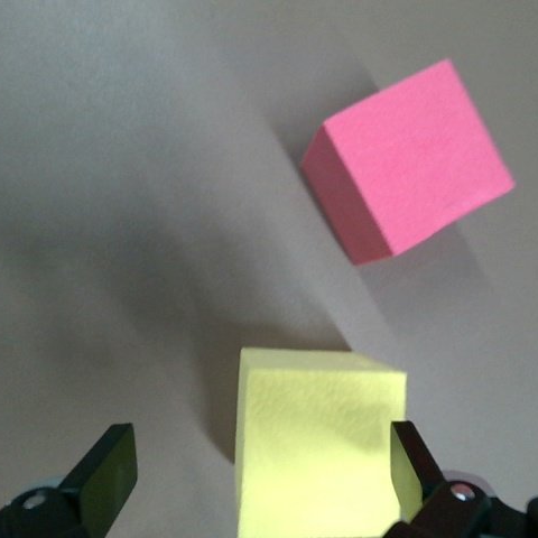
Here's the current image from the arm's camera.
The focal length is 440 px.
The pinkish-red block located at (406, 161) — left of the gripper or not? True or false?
False.
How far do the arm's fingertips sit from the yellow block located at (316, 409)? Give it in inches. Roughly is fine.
Approximately 1 in.
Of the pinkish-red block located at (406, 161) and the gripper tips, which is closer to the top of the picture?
The pinkish-red block located at (406, 161) is nearer the top of the picture than the gripper tips.
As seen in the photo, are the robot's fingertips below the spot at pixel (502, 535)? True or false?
False.
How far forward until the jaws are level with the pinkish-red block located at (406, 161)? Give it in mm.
Something like 16 mm.
